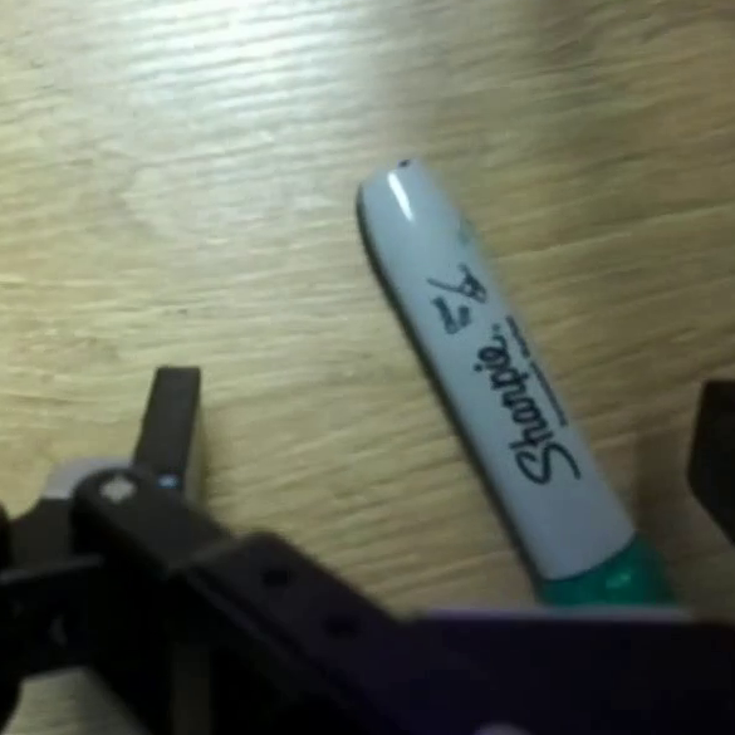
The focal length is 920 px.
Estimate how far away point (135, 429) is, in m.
0.205
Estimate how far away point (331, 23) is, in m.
0.199
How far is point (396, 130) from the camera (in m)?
0.200
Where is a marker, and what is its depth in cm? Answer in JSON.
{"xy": [494, 368], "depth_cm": 18.2}
